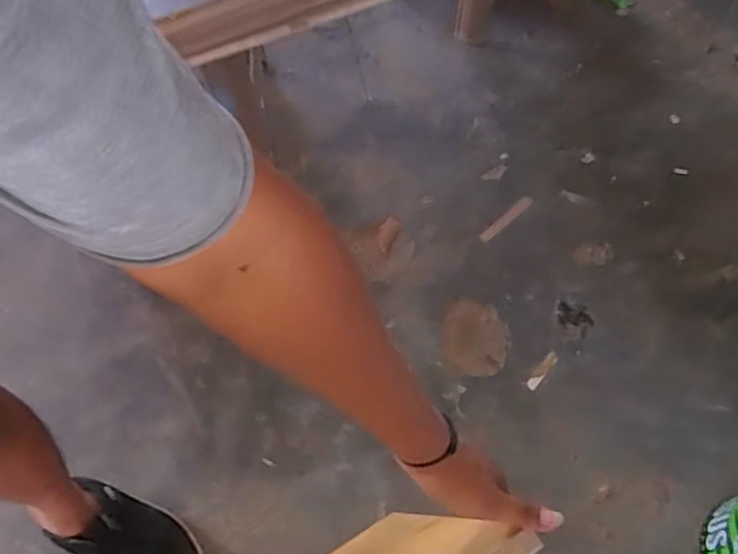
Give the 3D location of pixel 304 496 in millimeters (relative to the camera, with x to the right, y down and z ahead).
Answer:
(-104, 356, 1034)

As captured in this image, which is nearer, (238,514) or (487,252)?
(238,514)

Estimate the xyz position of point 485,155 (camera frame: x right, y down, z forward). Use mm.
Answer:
(264, -273, 1434)

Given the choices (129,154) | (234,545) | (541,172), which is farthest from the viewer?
(541,172)

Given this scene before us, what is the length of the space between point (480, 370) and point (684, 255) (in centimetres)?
52.5

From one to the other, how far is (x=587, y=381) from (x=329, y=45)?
99.2cm

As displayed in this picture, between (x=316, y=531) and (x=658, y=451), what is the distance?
0.606m

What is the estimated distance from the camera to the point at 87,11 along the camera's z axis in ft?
0.692

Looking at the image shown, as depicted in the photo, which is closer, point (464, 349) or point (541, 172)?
point (464, 349)

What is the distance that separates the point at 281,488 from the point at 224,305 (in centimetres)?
79.3

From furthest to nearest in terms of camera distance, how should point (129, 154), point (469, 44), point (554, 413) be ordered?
point (469, 44) > point (554, 413) > point (129, 154)

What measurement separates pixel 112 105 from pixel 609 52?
169.6 centimetres

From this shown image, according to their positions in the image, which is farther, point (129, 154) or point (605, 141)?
point (605, 141)

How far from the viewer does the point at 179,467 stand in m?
1.077

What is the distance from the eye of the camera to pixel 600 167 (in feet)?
4.645

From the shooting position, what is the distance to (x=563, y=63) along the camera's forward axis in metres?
1.590

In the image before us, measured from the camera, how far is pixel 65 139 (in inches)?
8.64

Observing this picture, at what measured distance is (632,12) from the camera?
5.810ft

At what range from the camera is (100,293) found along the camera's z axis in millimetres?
1263

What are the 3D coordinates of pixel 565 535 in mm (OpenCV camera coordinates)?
(313, 413, 987)

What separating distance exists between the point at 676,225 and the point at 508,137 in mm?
417

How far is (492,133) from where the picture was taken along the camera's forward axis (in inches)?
57.67

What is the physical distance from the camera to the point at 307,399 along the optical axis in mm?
1114
